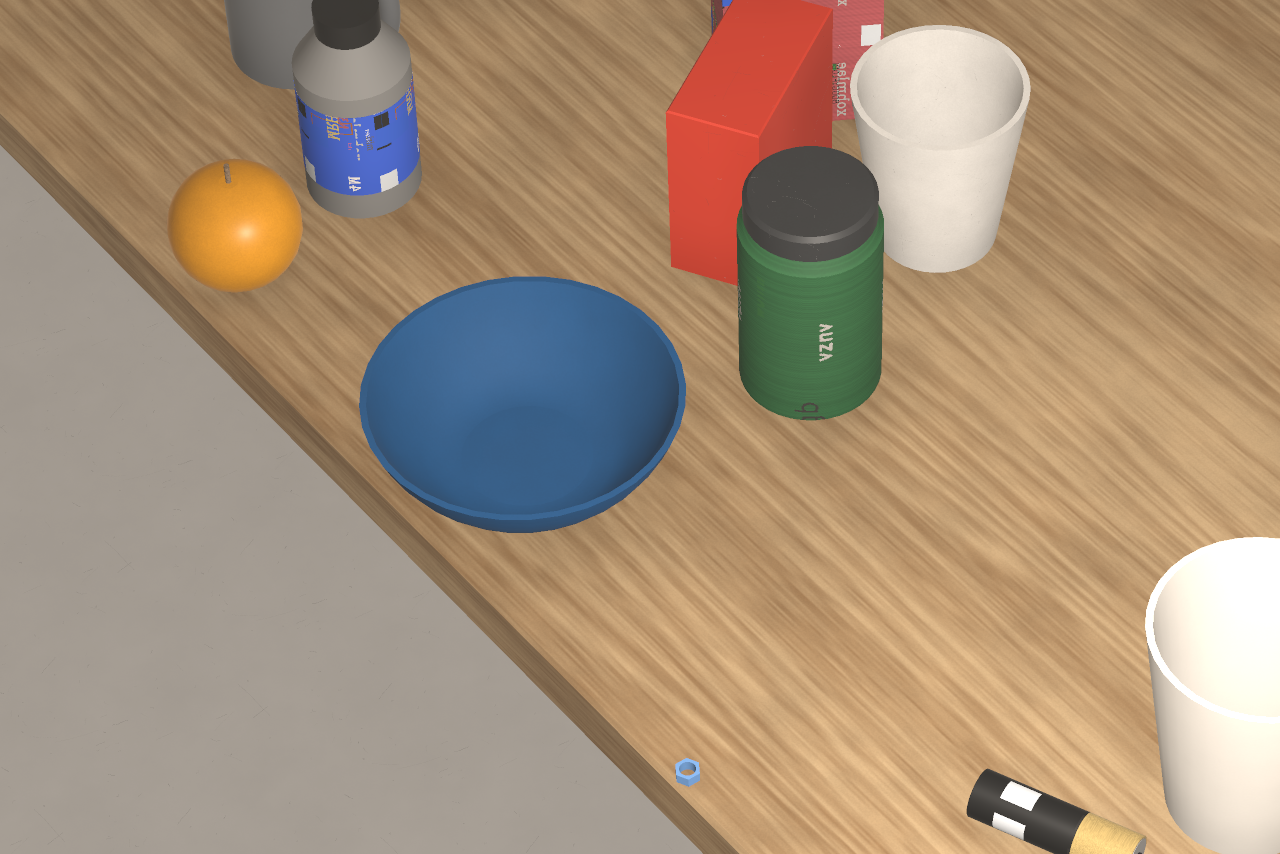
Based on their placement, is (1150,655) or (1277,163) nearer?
(1150,655)

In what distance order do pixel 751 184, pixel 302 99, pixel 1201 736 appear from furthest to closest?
pixel 302 99, pixel 751 184, pixel 1201 736

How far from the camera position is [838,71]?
196.0 centimetres

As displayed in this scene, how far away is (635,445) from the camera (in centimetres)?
183.9

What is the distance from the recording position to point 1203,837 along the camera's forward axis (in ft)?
5.58

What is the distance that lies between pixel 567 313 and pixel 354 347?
0.10m

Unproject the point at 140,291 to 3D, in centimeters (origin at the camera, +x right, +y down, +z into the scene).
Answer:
(-35.1, -9.5, 300.2)

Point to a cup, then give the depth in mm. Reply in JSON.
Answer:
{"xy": [939, 139], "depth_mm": 1933}

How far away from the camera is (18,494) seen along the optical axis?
2880 mm

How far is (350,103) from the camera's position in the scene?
1.90 m

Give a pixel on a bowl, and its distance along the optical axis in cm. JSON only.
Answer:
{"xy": [523, 402], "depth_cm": 186.8}

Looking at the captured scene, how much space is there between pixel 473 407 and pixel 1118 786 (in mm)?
338

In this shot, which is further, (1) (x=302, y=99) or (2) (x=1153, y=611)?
(1) (x=302, y=99)

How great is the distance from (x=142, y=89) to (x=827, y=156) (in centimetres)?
37.9

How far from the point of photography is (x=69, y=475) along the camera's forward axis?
2890 mm

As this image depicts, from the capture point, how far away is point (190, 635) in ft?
9.17

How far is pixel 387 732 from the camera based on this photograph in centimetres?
273.7

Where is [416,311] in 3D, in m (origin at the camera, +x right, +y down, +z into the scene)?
(-0.097, -0.050, 1.853)

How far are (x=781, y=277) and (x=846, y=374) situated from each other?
0.07 meters
